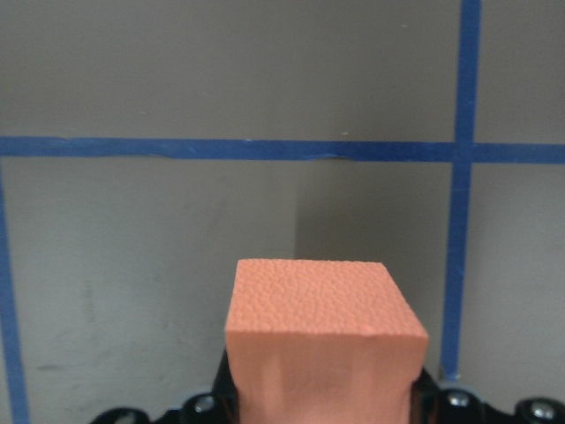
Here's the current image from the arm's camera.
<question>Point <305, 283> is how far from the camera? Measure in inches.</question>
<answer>5.8</answer>
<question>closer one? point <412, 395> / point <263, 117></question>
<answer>point <412, 395></answer>
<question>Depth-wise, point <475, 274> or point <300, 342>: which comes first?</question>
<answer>point <300, 342></answer>
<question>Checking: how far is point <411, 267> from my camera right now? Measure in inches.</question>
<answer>8.4</answer>
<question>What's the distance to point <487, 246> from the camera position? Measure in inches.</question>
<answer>8.3</answer>
